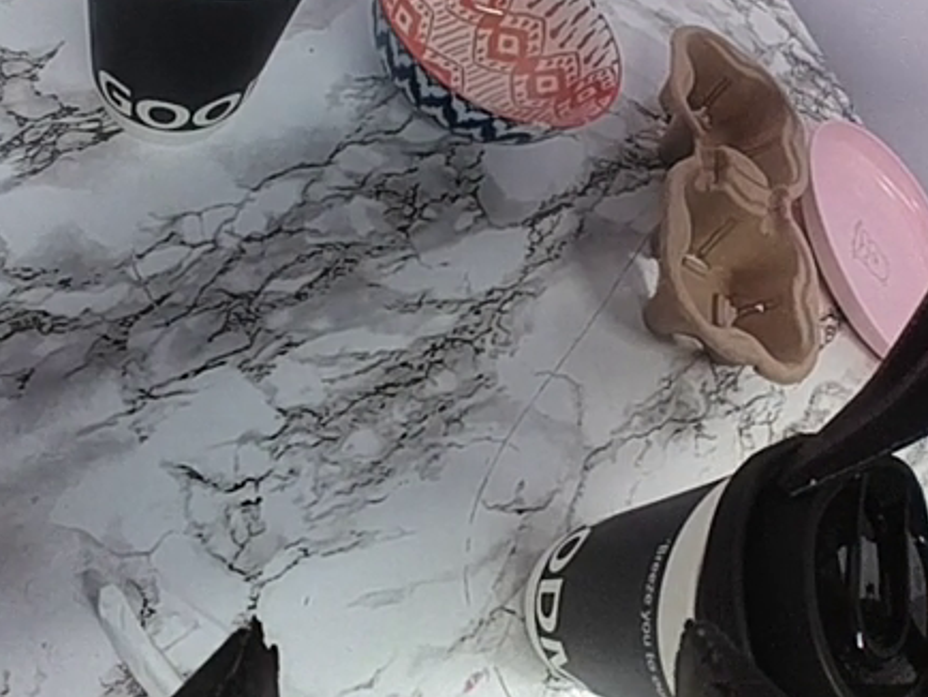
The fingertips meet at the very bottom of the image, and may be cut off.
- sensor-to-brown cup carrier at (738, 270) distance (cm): 37
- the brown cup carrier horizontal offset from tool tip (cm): right: 14
